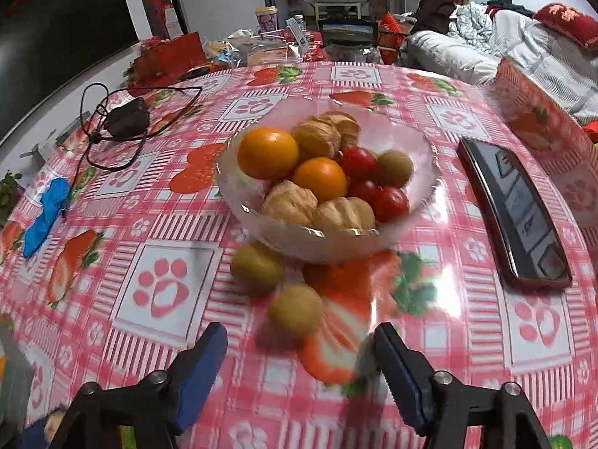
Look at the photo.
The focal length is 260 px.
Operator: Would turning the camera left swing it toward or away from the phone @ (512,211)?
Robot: away from
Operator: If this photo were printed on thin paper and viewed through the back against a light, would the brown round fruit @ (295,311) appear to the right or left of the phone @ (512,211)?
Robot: right
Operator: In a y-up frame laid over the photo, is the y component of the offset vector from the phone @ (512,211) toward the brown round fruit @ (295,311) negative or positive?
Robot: negative
